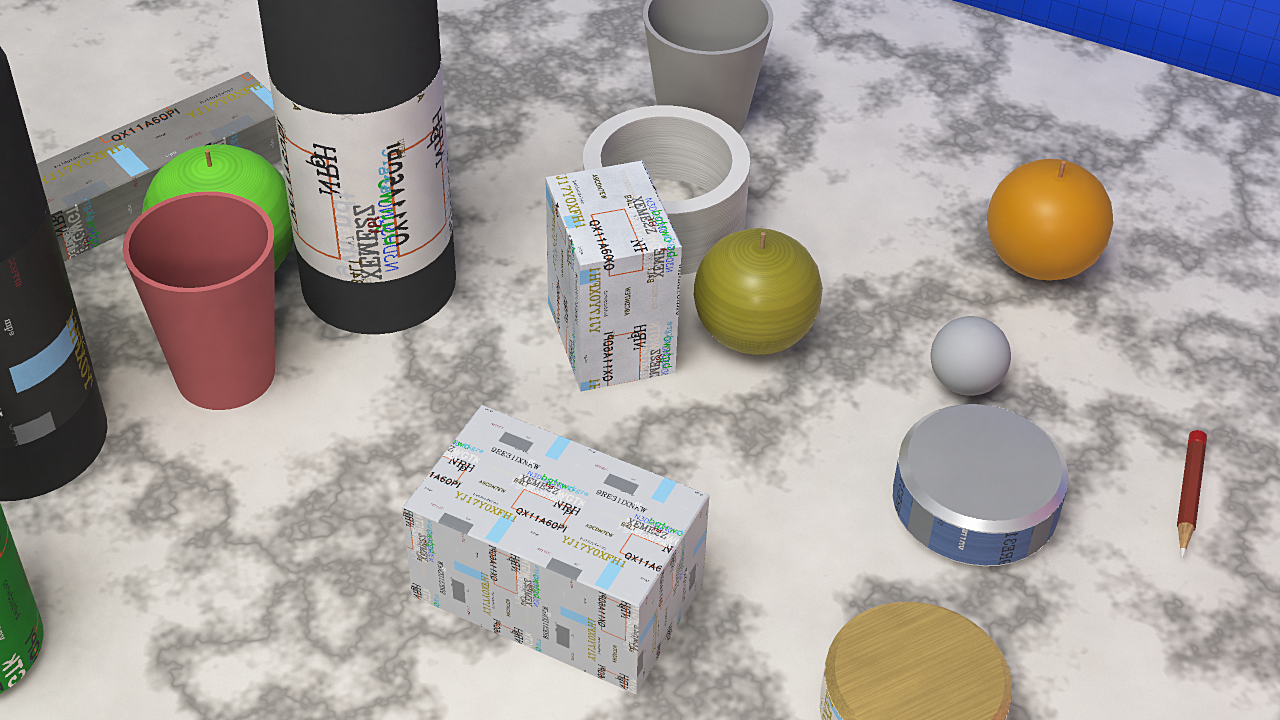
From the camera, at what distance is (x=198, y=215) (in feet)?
3.187

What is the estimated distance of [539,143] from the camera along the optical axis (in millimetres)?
1152

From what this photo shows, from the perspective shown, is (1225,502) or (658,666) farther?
(1225,502)

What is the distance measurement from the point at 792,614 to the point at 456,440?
184 millimetres

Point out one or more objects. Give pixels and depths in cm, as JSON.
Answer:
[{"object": "ball", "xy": [970, 355], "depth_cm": 98.2}]

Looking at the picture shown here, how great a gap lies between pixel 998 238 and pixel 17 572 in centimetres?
55.4

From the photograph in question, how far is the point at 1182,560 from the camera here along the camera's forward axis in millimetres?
936

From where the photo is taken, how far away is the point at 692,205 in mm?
1043

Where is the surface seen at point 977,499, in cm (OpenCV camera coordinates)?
(16.6, 6.9, 91.5)

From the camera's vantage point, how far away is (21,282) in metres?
0.860

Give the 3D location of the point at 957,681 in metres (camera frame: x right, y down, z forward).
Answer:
(0.144, 0.145, 0.841)

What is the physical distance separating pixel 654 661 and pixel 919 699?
0.422 feet

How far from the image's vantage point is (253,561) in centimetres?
92.3

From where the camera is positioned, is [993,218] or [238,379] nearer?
[238,379]

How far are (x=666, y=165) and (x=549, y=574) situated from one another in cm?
36.1

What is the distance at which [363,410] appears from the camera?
0.995 m

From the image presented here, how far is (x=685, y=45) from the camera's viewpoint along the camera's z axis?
116.8cm

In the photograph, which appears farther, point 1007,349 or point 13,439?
point 1007,349
